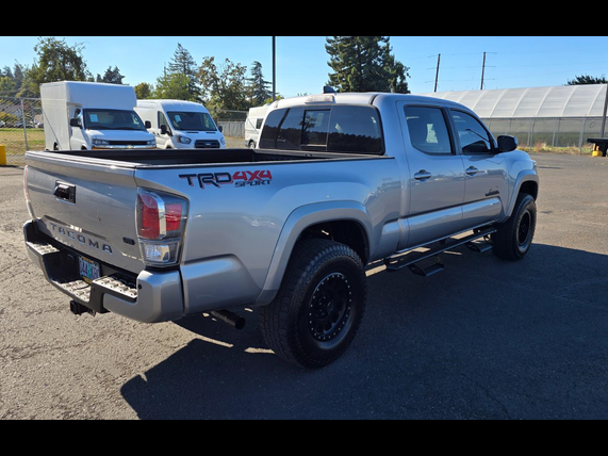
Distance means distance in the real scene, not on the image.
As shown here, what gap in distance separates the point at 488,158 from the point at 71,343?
4.65 meters

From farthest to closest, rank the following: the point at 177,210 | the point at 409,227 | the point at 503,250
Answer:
1. the point at 503,250
2. the point at 409,227
3. the point at 177,210

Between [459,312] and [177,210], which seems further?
[459,312]

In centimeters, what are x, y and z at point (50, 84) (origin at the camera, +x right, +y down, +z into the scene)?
(-915, -517, 1600)

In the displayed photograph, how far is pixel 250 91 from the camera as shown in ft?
173

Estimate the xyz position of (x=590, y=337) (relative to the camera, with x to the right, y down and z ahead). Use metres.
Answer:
(2.45, 0.93, 3.88)

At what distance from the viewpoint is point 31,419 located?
263 cm

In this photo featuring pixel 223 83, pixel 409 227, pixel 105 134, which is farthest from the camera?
pixel 223 83

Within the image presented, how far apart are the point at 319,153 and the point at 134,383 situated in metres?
2.60

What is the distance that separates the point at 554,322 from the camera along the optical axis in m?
4.15

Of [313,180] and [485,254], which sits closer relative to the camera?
[313,180]

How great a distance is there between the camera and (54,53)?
125ft

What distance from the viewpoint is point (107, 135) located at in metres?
13.8

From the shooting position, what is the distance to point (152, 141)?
589 inches

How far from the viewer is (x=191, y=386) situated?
3036 mm

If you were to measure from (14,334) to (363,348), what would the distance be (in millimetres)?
2869

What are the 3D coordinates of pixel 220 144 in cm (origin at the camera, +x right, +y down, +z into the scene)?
(-315, -317, 1692)

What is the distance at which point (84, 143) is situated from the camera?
13972 millimetres

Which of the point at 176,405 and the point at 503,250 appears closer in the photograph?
the point at 176,405

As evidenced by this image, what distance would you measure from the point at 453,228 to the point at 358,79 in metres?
50.9

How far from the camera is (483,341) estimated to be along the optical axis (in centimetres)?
377

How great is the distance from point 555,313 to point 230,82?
5204 centimetres

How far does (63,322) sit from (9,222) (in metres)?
4.55
